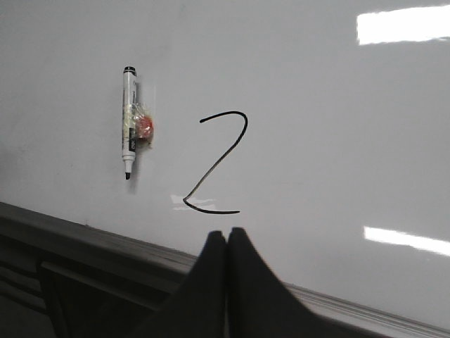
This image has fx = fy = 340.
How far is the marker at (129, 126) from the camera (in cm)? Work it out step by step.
Actual size ≈ 13.5 cm
Opposite edges: (129, 66), (129, 177)
Size in pixels = 177 − 66 = 111 px
Depth = focal length × actual size ÷ size in pixels = 340 × 13.5 ÷ 111 = 41.4 cm
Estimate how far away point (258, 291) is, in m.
0.077
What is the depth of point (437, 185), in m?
0.274
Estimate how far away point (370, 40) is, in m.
0.322
